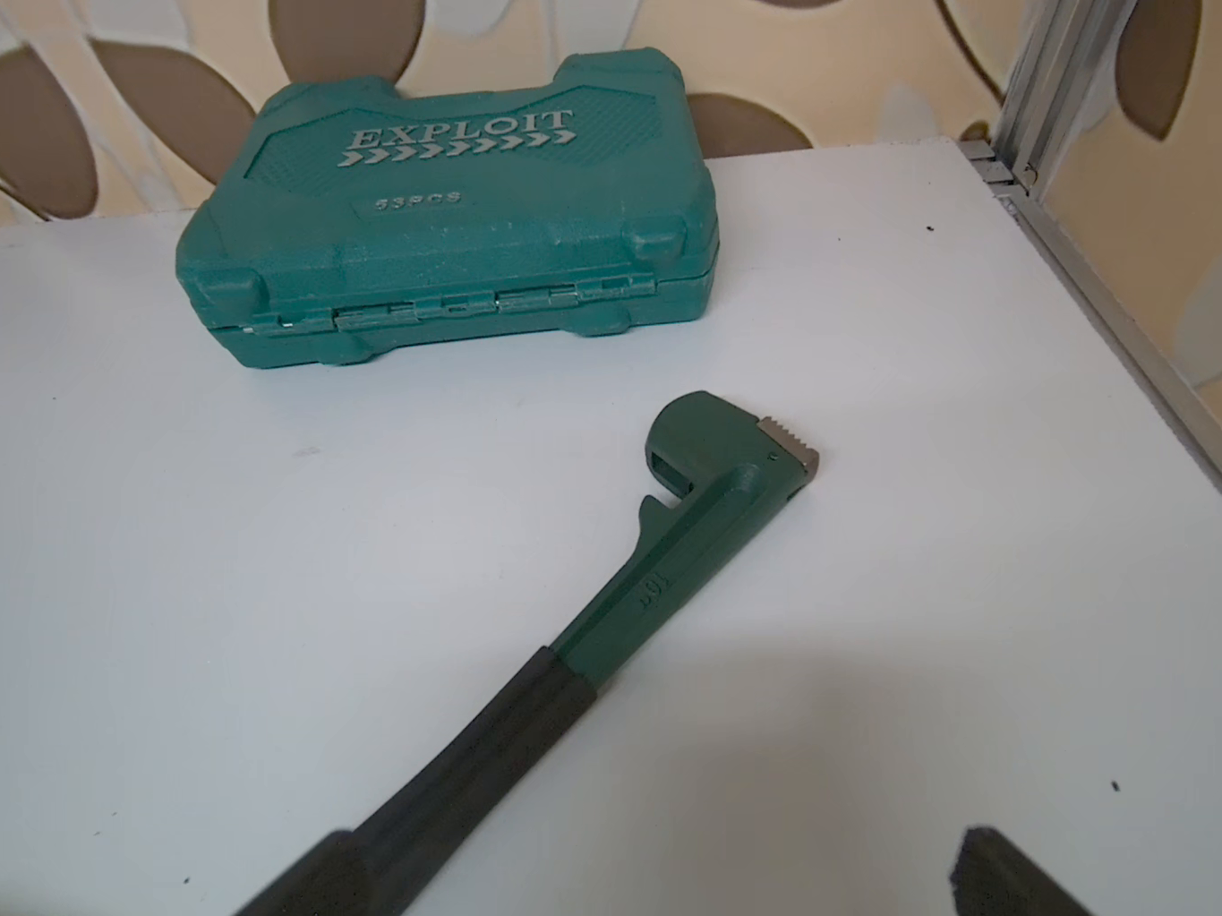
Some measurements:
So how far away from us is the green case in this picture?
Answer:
10.8 inches.
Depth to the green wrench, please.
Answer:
8.7 inches.
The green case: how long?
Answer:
9.8 inches.
